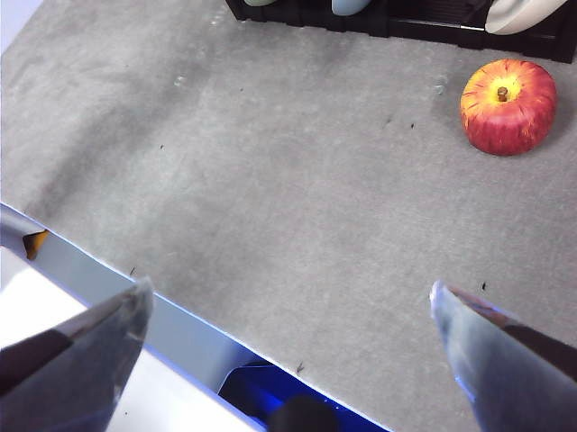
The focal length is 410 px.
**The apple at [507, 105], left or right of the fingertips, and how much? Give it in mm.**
right by 159 mm

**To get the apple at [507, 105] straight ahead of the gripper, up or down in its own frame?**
up

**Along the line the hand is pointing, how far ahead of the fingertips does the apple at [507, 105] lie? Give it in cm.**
19.9 cm

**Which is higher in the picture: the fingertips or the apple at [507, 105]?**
the apple at [507, 105]

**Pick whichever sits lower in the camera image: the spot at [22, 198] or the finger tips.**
the finger tips

